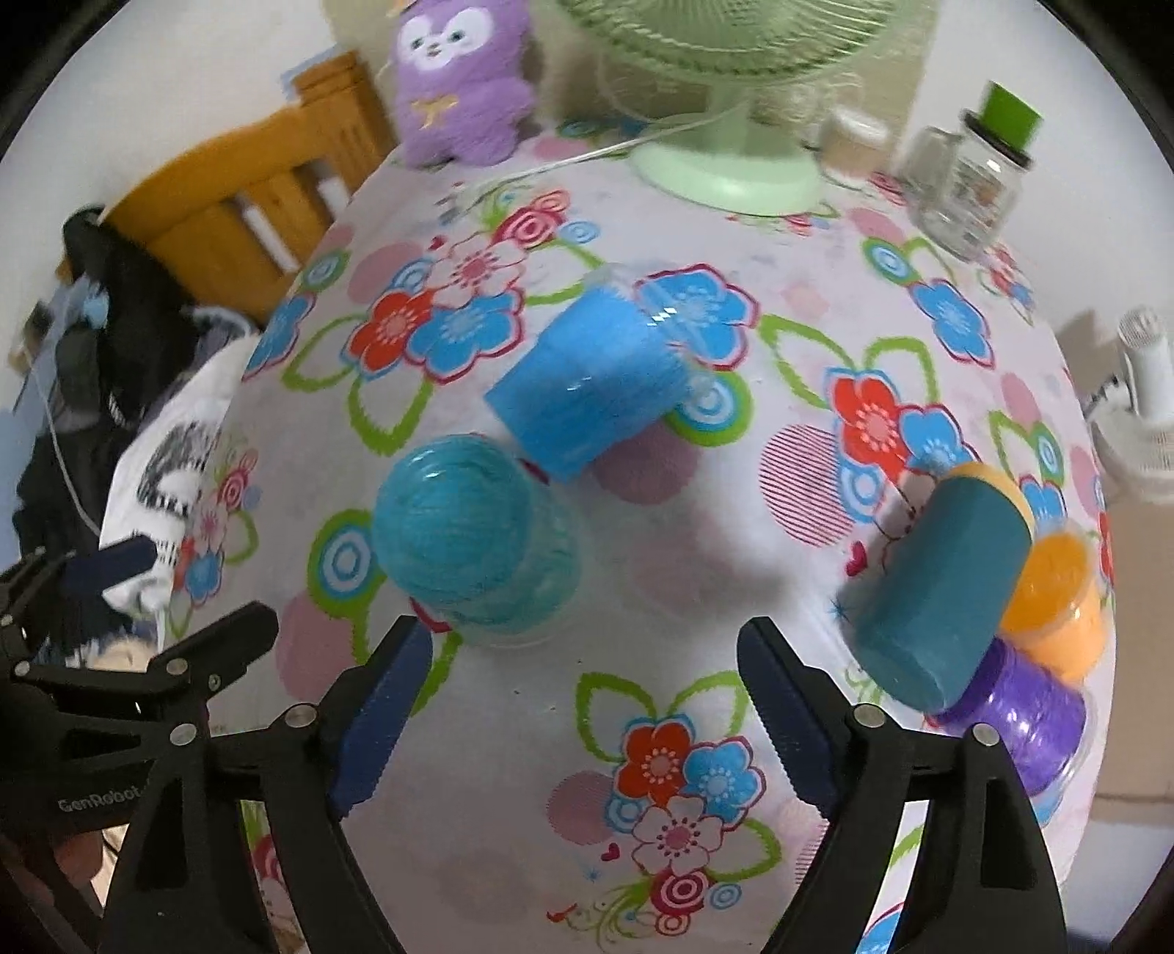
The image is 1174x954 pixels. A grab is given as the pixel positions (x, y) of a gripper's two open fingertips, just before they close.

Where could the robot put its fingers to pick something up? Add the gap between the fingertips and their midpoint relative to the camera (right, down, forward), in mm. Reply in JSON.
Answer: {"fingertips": [[535, 330], [638, 448]], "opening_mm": 77, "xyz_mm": [0, -51, 188]}

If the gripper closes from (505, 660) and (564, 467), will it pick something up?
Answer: Yes

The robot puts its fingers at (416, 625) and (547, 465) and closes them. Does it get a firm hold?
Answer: Yes

